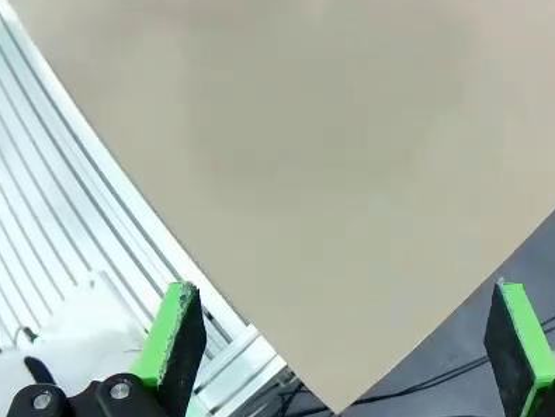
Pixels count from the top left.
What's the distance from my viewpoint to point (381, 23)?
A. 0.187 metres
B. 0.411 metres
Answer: B.
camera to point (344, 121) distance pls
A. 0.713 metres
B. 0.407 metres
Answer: B.
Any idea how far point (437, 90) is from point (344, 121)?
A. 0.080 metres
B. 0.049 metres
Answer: A.
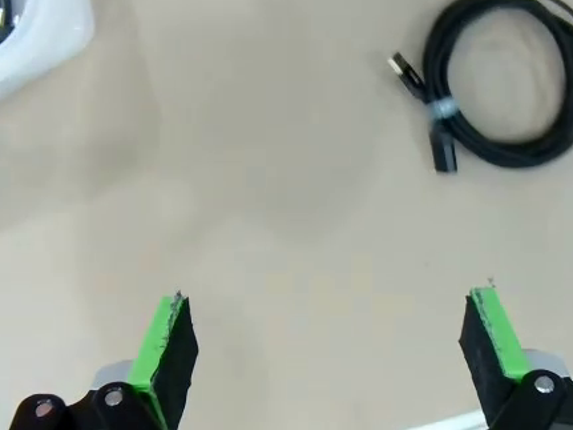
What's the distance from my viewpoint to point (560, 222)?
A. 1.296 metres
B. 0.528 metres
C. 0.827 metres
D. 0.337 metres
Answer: D.
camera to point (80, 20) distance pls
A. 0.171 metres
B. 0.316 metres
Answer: B.
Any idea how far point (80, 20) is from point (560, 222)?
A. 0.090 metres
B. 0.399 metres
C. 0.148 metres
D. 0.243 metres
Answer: B.
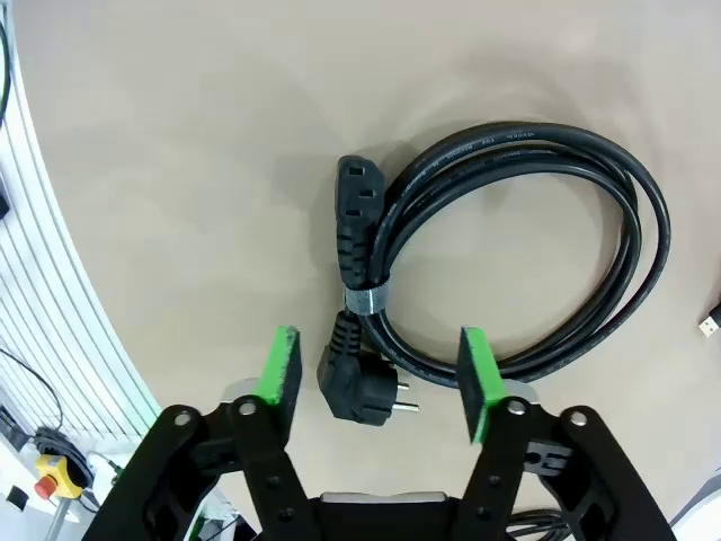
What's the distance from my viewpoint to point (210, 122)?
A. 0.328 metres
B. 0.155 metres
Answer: B.
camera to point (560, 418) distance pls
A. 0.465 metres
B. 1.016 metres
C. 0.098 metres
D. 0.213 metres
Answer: C.
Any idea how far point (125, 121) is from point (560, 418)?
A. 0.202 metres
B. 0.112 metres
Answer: A.
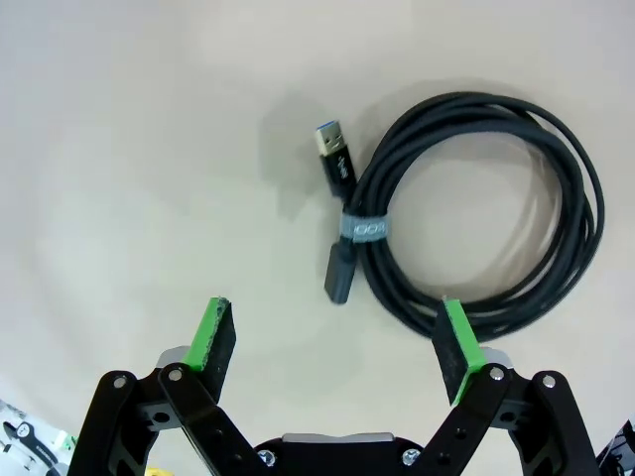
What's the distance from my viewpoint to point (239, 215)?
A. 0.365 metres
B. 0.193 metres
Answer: B.
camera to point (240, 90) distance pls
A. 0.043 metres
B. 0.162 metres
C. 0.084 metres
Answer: B.
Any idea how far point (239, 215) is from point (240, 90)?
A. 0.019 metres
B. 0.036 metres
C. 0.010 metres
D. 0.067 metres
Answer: D.
